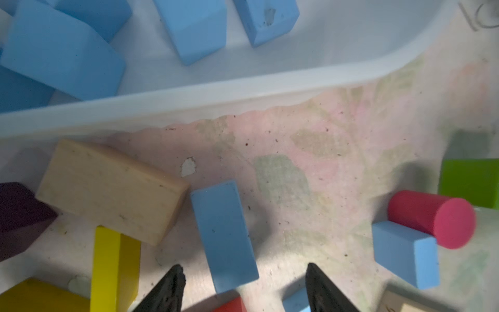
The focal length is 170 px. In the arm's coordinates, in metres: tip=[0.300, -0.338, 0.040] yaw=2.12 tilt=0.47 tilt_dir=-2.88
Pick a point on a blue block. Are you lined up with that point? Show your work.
Blue block: at (195, 20)
Where the gripper would land: (242, 257)
Gap right in the image ≈ -0.025 m
Gap up in the image ≈ 0.116 m
Image right, in the arm's axes = (cos(yaw), sin(yaw)) = (cos(2.12), sin(2.12)) = (-0.522, 0.853)
Image up, in the arm's axes = (-sin(yaw), cos(yaw)) = (-0.853, -0.522)
Move = gap right × image right + gap up × image up = -0.025 × (-0.522, 0.853) + 0.116 × (-0.853, -0.522) = (-0.086, -0.082) m
Goal = tip + move = (0.300, -0.338) + (-0.086, -0.082) = (0.214, -0.420) m
Length of the move = √((-0.086)² + (-0.082)²) = 0.119 m
Lined up (within 0.02 m)? 0.119 ≥ 0.02, so no
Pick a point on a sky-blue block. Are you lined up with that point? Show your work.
Sky-blue block: at (217, 207)
Where the gripper would land: (242, 257)
Gap right in the image ≈ -0.016 m
Gap up in the image ≈ 0.028 m
Image right, in the arm's axes = (cos(yaw), sin(yaw)) = (cos(2.12), sin(2.12)) = (-0.522, 0.853)
Image up, in the arm's axes = (-sin(yaw), cos(yaw)) = (-0.853, -0.522)
Move = gap right × image right + gap up × image up = -0.016 × (-0.522, 0.853) + 0.028 × (-0.853, -0.522) = (-0.016, -0.028) m
Goal = tip + move = (0.300, -0.338) + (-0.016, -0.028) = (0.284, -0.366) m
Length of the move = √((-0.016)² + (-0.028)²) = 0.032 m
Lined up (within 0.02 m)? 0.032 ≥ 0.02, so no
